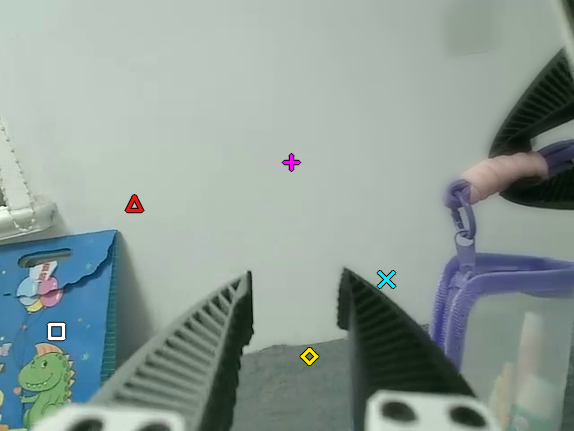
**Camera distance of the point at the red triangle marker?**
53.0 cm

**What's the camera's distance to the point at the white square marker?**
49.0 cm

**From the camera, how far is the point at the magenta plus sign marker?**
50.8 cm

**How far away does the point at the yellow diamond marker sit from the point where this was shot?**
54.0 cm

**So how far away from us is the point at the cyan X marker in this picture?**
54.0 cm

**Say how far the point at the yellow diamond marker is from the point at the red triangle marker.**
30.7 cm

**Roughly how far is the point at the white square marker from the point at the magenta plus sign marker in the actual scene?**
35.0 cm

